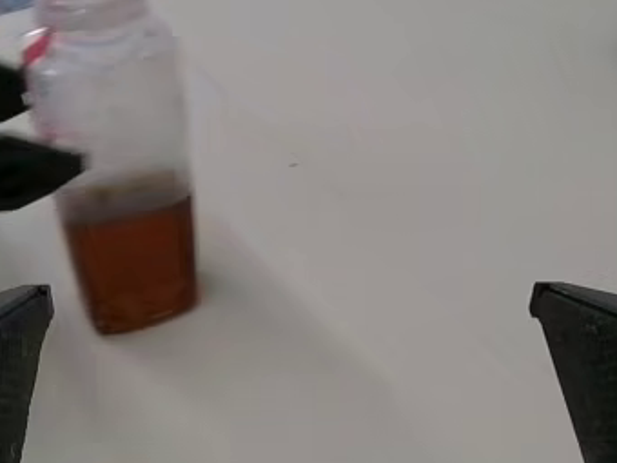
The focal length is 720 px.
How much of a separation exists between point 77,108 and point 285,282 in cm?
13.7

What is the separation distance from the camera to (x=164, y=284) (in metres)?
0.308

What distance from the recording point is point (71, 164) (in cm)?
25.3

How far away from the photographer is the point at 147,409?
0.938 feet

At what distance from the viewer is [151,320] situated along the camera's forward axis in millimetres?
316

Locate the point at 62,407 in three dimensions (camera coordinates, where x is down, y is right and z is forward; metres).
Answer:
(0.073, -0.101, 0.284)

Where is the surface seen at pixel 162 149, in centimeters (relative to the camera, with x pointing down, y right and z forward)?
(-3.1, -5.6, 27.1)

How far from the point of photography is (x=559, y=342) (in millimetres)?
102

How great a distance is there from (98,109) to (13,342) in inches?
7.04

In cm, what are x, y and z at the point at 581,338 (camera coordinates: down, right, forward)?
(1.4, 3.4, 9.6)

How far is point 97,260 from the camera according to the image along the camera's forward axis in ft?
0.941

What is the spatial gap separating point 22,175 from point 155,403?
0.108 m

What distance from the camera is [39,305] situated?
0.308ft

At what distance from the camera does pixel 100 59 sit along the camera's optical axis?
9.57 inches

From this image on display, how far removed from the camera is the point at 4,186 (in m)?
0.240

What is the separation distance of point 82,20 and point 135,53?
0.070 ft
